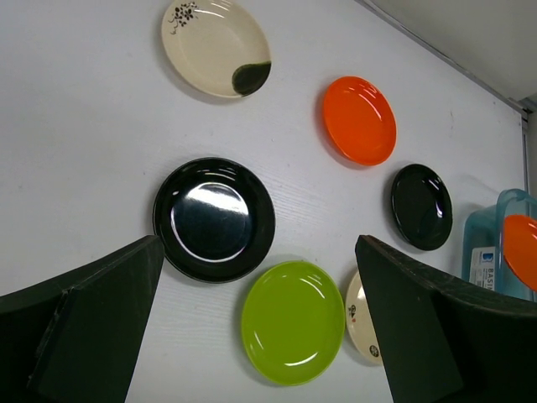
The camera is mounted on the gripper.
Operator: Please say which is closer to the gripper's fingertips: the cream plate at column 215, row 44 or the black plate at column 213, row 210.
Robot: the black plate
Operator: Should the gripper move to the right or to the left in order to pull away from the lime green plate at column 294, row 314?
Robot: left
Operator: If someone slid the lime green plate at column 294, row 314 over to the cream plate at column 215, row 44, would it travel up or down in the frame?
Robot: up
